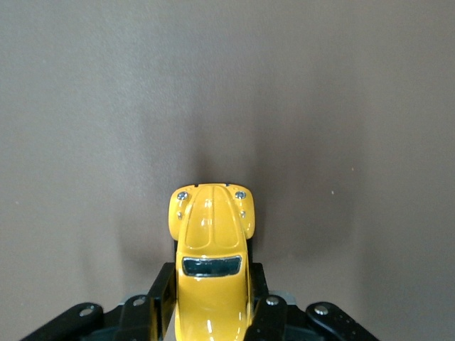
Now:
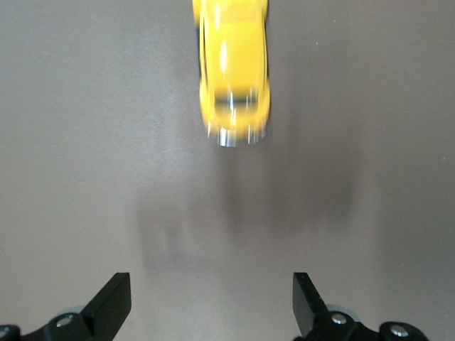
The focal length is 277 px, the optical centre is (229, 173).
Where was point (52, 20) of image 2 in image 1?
[23, 166]
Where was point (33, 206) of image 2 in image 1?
out of view
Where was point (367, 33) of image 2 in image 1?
[389, 181]
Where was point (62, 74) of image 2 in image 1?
[33, 225]
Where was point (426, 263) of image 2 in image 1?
out of view
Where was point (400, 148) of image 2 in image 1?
[422, 303]
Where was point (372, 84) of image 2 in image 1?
[393, 236]
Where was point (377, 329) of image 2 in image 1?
on the gripper
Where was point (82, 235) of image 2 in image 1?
out of view
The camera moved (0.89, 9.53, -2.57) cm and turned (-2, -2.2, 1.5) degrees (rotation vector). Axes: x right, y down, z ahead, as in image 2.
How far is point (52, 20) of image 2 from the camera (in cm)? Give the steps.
Match in image 1: (23, 166)
Lens distortion: small
Corrected for the turn = (23, 166) rotated by (2, 2.2, -1.5) degrees = (39, 162)
Parallax in y = 162 - 20 = 142 px
Pixels from centre = 162 - 173 = -11 px
Depth = (focal length · move down - pixels from centre · move ahead) / parallax = (277 · 9.53 - (-11) · (-2.57)) / 142 = (2639.81 - 28.27) / 142 = 2611.54 / 142 = 18.4 cm
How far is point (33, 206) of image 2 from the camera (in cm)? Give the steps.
Match in image 1: out of view, so can't triangulate
Depth by eye ≈ 20.1 cm
